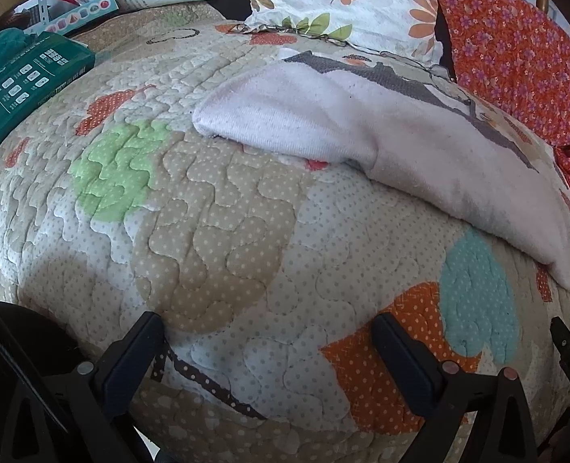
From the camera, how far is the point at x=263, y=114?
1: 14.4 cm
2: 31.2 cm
1: 14.4 cm
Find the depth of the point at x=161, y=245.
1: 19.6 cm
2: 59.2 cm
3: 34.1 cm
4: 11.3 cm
4: 11.3 cm
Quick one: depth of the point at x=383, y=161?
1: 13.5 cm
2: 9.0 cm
1: 13.5 cm
